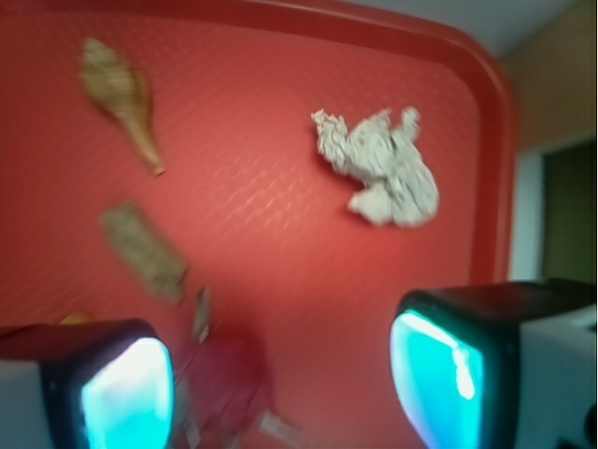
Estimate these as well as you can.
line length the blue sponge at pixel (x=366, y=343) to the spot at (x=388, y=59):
can't see any blue sponge
